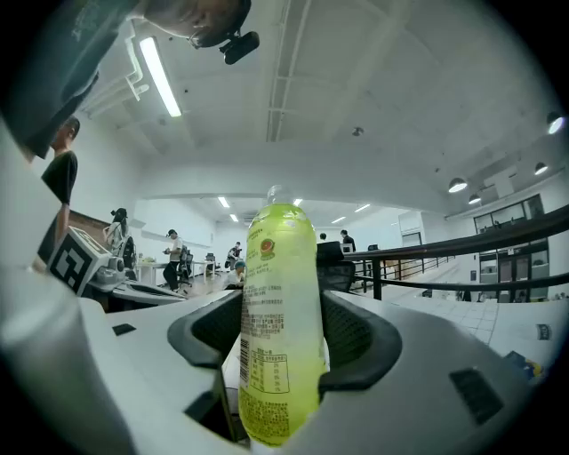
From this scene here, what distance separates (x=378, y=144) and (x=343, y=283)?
3.433 metres

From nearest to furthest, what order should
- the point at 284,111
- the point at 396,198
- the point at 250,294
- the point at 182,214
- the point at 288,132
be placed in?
the point at 250,294 < the point at 284,111 < the point at 288,132 < the point at 396,198 < the point at 182,214

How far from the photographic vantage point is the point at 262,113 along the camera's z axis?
1.983 metres

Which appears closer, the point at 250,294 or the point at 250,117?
the point at 250,294

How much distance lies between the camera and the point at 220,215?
18.651 ft

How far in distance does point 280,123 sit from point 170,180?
2.448 m

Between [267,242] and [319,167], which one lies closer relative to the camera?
[267,242]

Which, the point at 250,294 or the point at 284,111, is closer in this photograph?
the point at 250,294

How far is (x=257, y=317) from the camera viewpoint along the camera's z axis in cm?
7.3

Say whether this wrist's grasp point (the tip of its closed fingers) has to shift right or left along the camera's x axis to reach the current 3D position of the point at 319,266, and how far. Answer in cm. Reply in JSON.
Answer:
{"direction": "right", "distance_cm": 33.6}

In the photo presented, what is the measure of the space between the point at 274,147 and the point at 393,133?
273.4cm

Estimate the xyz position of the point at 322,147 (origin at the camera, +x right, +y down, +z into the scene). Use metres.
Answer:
(0.923, -1.753, 2.745)

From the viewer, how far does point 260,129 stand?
7.559 ft

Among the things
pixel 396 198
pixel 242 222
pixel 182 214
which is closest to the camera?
pixel 396 198

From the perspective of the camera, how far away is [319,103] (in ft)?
6.018

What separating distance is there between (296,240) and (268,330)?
60 millimetres

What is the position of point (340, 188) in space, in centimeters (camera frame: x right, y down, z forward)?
(125.2, -77.7, 269.8)

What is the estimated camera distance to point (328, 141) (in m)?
2.710

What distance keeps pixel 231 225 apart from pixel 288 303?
20.176ft

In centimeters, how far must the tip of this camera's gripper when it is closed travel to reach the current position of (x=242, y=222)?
605.4

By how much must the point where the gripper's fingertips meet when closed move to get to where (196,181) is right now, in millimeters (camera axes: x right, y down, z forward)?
(-1643, -890, 2171)

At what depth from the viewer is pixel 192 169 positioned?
7.545ft

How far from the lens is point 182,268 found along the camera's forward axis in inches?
135.45

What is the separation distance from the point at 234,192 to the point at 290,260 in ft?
8.257

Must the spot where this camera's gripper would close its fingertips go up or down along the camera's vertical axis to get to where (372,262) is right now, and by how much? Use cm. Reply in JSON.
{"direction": "down", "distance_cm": 25.1}

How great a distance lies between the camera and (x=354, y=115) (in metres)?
1.955

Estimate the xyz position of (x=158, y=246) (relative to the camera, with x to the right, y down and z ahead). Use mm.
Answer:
(-3230, 569, 2787)
